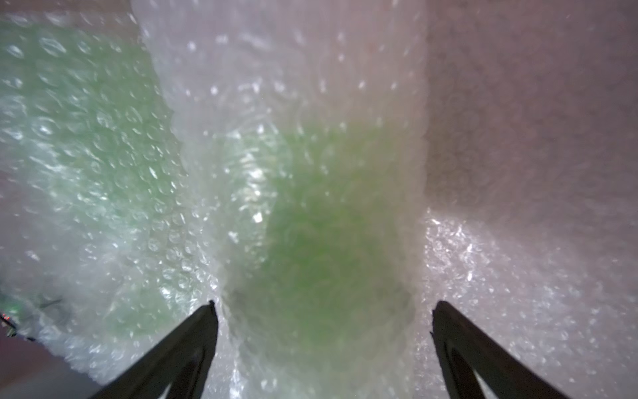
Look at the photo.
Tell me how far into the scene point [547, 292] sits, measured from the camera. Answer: Roughly 13cm.
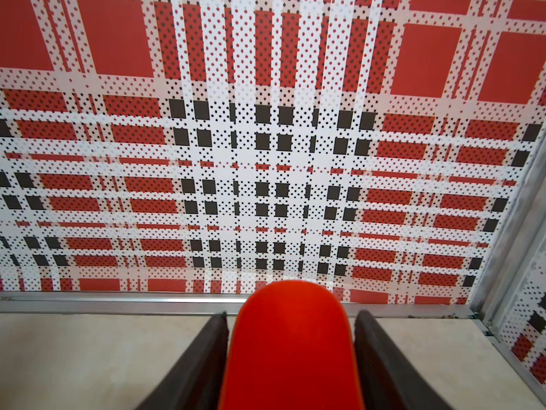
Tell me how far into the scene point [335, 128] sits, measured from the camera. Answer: Roughly 31cm.
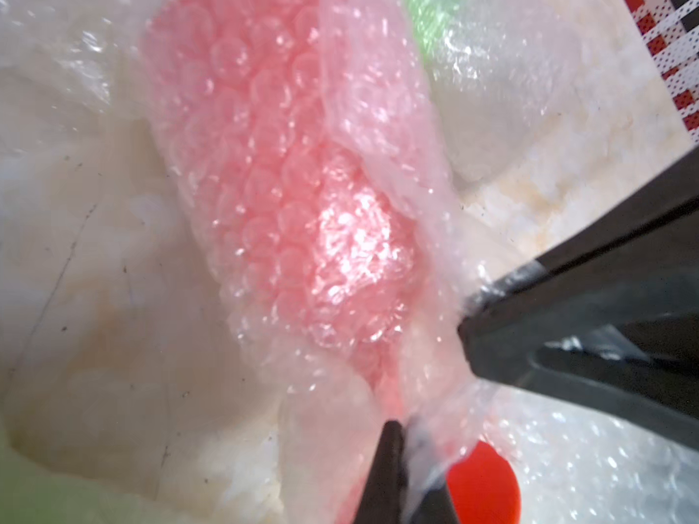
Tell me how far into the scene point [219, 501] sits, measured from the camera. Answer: Roughly 15cm.
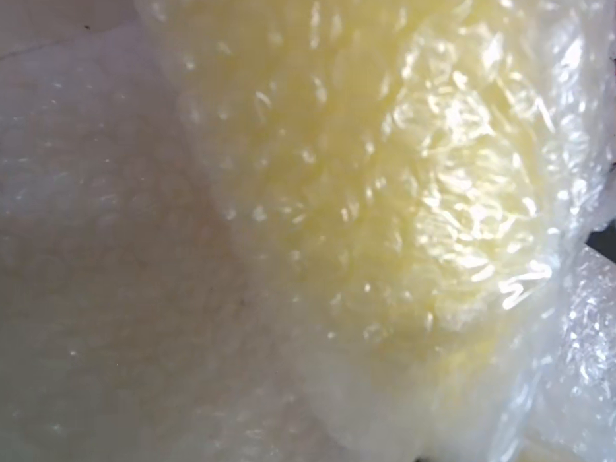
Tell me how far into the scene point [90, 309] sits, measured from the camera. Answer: Roughly 15cm.
